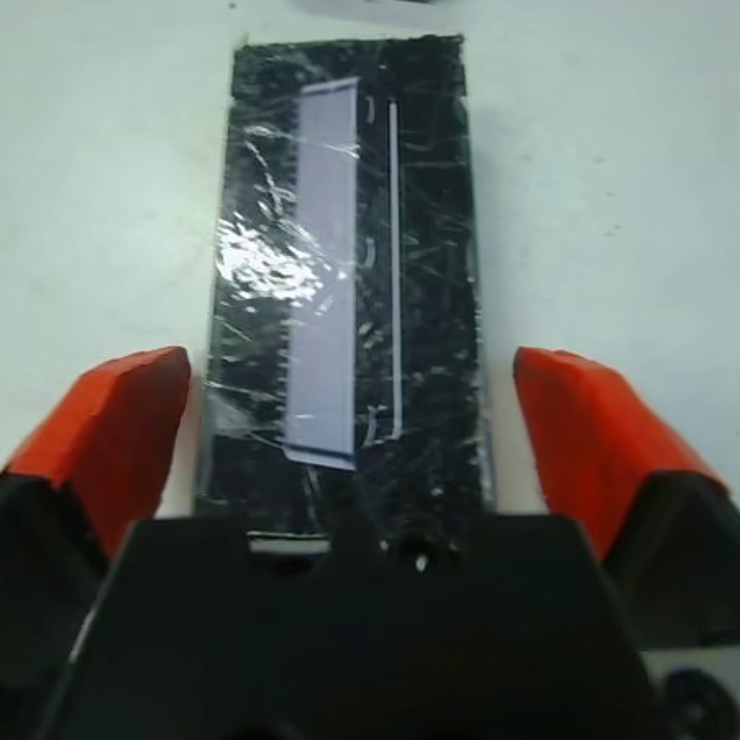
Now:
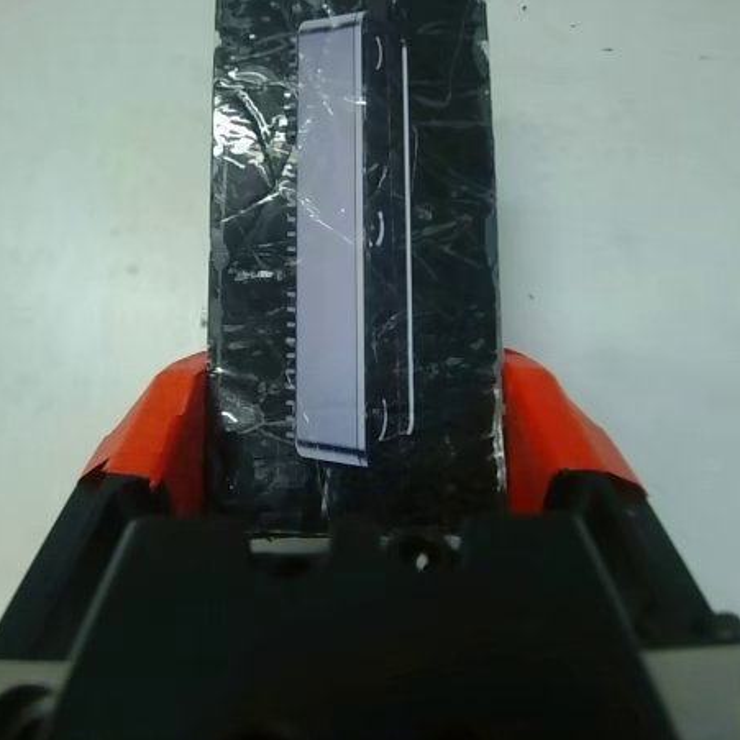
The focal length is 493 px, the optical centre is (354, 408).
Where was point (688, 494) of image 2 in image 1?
[631, 180]
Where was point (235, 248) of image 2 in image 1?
moved
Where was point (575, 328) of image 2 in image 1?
[556, 42]
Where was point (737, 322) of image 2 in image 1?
[715, 61]
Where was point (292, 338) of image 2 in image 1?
moved
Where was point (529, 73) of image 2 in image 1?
out of view
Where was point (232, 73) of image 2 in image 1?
moved
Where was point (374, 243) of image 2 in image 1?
moved
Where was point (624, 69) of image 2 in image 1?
out of view
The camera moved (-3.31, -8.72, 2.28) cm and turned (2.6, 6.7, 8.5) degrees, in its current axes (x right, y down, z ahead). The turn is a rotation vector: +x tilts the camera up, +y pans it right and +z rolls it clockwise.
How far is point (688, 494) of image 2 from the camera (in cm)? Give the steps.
In image 1: (631, 180)
Lens distortion: small
With the camera's turn undone = (631, 180) rotated by (-2.6, -6.7, -8.5) degrees = (523, 186)
Shift in y = 186 - 494 = -308 px
Pixels from centre = 186 - 408 = -222 px
Depth = (focal length * move down - pixels from centre * move ahead) / shift = (493 * (-8.72) - (-222) * 2.28) / (-308) = (-4298.96 - (-506.16)) / (-308) = -3792.8 / (-308) = 12.3 cm
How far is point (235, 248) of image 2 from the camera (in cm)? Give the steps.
In image 1: it moved, so can't triangulate
Depth by eye ≈ 10.2 cm
